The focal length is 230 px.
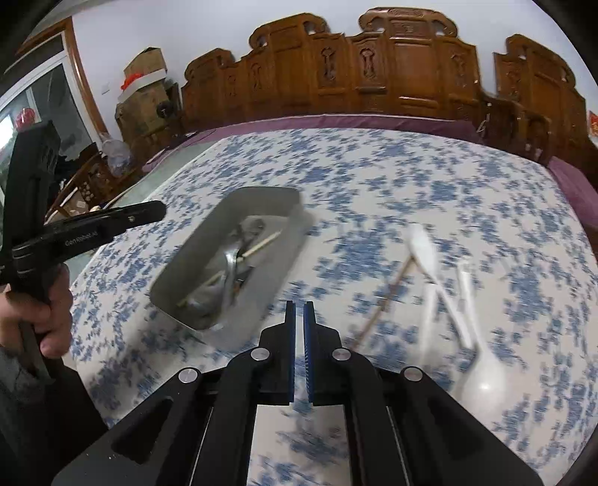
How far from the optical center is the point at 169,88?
145.4 cm

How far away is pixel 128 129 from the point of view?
1357mm

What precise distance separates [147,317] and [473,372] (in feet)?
1.291

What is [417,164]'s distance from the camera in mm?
380

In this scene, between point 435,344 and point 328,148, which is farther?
point 328,148

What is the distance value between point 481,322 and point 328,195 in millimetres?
284

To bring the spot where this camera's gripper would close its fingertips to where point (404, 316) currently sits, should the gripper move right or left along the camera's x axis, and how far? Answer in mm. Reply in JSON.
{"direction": "right", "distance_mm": 103}

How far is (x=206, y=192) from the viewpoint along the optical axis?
0.460 m

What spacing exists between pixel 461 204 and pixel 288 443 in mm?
377

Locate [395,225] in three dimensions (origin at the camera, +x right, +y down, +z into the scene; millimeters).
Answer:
(129, -35, 284)

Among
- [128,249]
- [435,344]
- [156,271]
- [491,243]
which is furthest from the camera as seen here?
[128,249]

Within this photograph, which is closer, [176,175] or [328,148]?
[328,148]

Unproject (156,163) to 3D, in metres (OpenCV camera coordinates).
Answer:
(-0.916, -0.576, 1.216)

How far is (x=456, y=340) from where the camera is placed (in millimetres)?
169

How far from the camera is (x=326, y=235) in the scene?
300mm

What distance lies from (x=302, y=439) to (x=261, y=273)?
159 mm

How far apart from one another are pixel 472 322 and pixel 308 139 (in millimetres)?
552

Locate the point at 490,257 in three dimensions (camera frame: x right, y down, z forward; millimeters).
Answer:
(243, 6, 214)

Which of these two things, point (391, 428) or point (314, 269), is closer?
point (391, 428)

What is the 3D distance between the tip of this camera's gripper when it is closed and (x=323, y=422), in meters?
0.110

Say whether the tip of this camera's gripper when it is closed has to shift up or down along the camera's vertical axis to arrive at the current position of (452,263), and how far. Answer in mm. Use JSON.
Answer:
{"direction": "up", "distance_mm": 24}

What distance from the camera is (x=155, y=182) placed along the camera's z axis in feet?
2.138

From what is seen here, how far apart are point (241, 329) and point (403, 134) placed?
1.887ft

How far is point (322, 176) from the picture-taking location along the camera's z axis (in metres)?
0.405

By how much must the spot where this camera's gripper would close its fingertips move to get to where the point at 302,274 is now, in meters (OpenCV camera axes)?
(0.004, -0.011, 0.136)

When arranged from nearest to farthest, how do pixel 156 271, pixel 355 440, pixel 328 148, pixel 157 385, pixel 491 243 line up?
pixel 355 440, pixel 157 385, pixel 491 243, pixel 156 271, pixel 328 148

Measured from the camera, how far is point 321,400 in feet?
0.220
